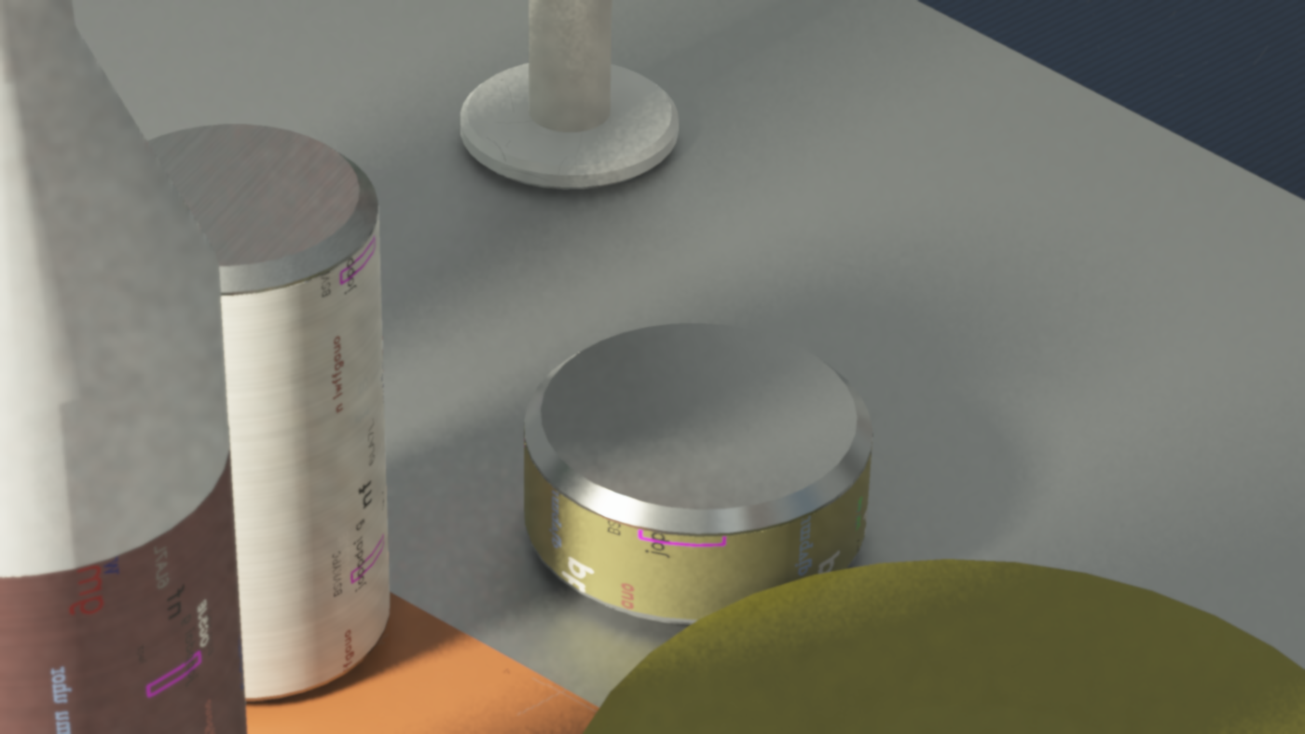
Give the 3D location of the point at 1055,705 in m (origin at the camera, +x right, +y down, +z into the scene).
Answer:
(0.093, 0.078, 0.826)

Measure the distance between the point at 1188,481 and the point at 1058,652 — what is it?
0.092 metres

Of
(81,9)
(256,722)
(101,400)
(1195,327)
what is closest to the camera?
(101,400)

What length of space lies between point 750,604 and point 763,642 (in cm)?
1.2

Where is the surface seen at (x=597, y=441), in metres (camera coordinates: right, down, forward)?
(-0.013, 0.018, 0.857)

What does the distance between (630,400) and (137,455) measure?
0.856 ft

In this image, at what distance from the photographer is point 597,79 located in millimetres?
1016

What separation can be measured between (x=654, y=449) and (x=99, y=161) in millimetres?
270

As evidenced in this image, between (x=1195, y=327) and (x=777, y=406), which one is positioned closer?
(x=777, y=406)

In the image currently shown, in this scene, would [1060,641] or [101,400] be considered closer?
[101,400]

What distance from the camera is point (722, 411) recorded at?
868 millimetres

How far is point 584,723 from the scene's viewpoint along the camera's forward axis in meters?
0.825

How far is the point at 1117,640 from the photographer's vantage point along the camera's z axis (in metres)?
0.836

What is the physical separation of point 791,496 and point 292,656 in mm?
123

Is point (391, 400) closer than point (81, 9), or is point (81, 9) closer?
point (391, 400)

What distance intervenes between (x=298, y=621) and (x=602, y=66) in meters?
0.257

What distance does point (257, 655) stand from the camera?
2.676 ft

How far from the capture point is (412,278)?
0.975 metres

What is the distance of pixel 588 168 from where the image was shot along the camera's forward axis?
1009mm

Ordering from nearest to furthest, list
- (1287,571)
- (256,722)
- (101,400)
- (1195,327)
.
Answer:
(101,400) < (256,722) < (1287,571) < (1195,327)

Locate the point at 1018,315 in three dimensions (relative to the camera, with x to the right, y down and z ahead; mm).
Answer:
(99, -14, 966)

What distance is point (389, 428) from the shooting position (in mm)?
918

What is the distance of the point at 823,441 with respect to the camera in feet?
2.817
